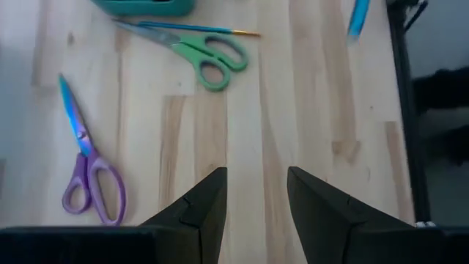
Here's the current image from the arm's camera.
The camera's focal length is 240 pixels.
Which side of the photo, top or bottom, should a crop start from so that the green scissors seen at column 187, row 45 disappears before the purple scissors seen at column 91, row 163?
Top.

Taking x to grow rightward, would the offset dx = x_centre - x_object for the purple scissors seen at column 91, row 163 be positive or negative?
Positive.

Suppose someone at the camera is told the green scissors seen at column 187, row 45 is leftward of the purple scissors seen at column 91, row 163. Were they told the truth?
No.

